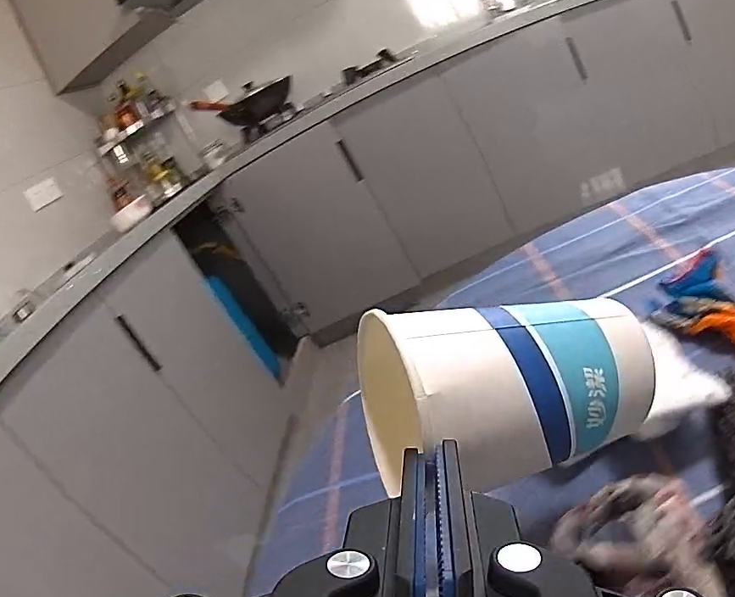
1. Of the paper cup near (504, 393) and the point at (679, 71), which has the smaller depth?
The paper cup near (504, 393)
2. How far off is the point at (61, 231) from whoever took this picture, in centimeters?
165.3 centimeters
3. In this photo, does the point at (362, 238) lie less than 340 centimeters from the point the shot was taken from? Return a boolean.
True
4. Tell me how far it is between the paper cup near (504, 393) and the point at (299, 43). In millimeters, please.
2180 millimeters
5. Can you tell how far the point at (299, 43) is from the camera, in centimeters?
199.2 centimeters
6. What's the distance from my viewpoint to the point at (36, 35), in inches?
66.8 inches
